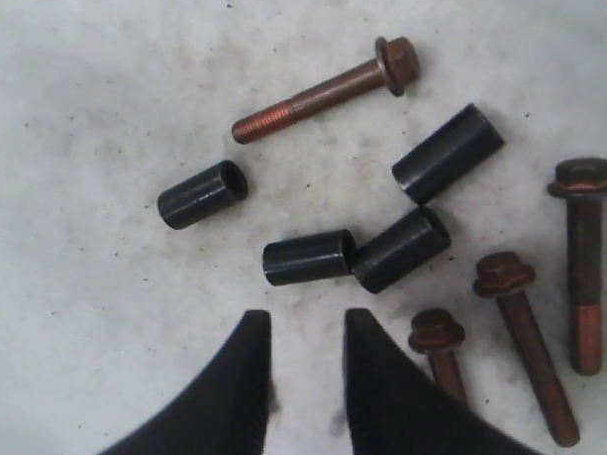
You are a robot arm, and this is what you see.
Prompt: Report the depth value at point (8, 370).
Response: 27.7 cm

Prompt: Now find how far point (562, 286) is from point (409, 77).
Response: 8.9 cm

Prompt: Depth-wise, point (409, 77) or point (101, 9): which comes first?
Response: point (409, 77)

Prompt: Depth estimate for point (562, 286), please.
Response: 17.0 cm

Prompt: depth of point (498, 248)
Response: 17.3 cm

